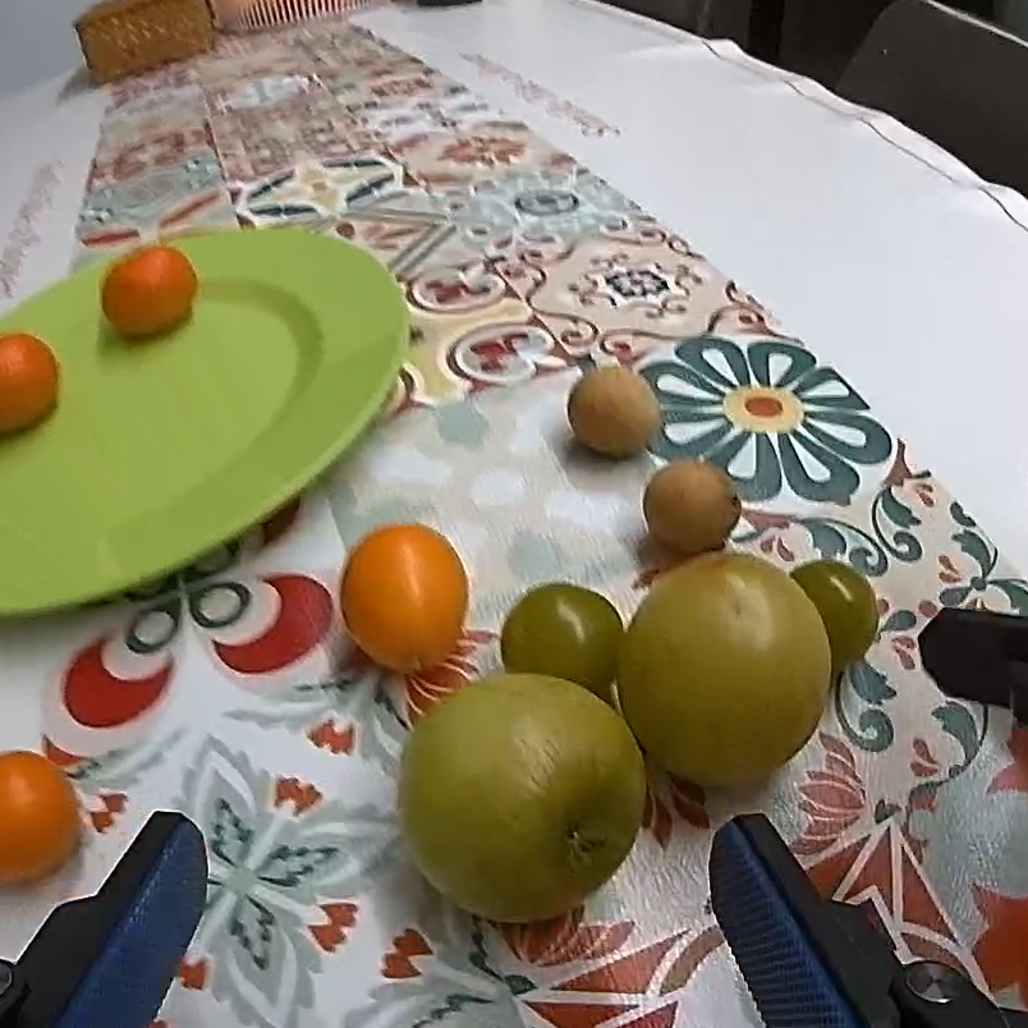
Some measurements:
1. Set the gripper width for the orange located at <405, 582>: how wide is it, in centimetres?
Approximately 3 centimetres.
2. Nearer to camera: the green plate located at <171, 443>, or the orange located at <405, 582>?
The orange.
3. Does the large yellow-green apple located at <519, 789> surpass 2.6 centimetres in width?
Yep.
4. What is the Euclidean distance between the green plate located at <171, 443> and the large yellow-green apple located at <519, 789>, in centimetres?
Approximately 19 centimetres.
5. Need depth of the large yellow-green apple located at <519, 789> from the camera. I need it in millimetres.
Approximately 133 millimetres.
